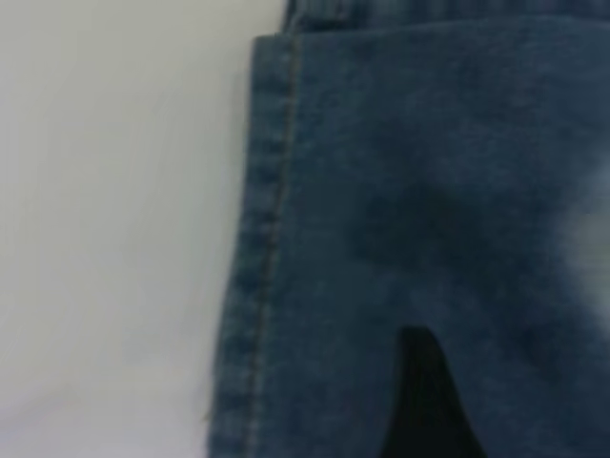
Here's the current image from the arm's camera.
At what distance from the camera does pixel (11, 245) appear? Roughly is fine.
247 mm.
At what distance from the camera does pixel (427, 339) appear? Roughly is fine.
119 mm.
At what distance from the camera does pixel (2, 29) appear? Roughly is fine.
267 mm.
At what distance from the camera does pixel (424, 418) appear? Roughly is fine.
90 mm.
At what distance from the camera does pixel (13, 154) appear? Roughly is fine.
254 mm.
